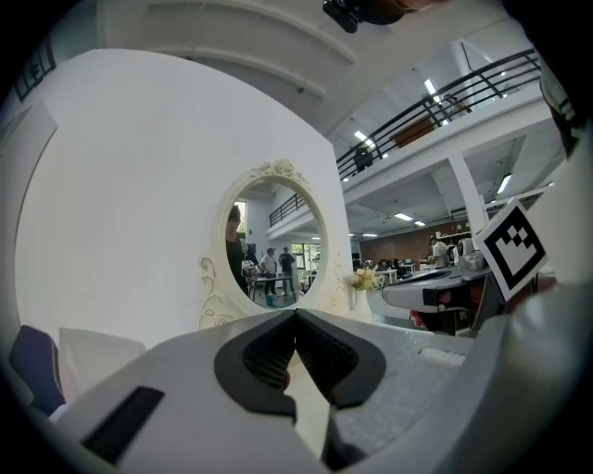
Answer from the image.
Is it the case that the point at (406, 205) lies farther from the camera than the point at (382, 175)? yes
Is the gap between the camera and the point at (347, 176) smaller than 6 meters? yes
From where this photo was taken, how far away is the point at (206, 169), in metres? 0.45
The point at (233, 226) closer than 0.3 meters to the lens? no
what depth is the point at (413, 294) at
Answer in metres. 0.13
What's the depth of the point at (383, 161) in this frame, in metres? 2.30
Find the real distance, not the image one, between the point at (206, 169) and the point at (347, 176). Answer in metres. 3.76
